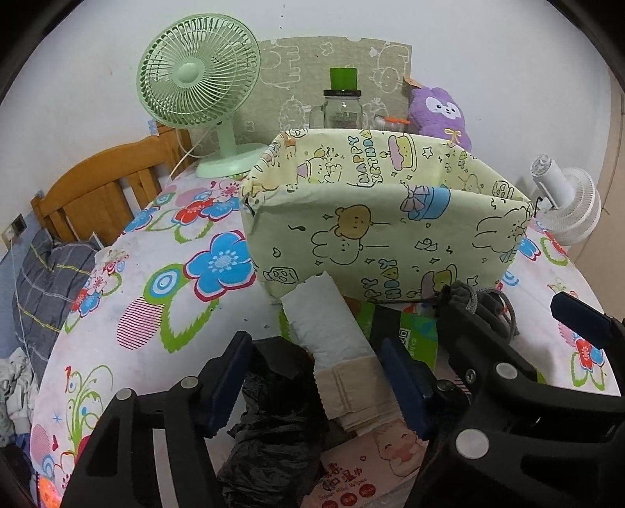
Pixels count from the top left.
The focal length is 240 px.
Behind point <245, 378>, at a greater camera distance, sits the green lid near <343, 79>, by 22 centimetres.
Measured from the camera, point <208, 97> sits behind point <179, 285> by 7 centimetres.
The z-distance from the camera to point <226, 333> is 17 centimetres.
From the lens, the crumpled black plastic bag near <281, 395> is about 10 centimetres away.
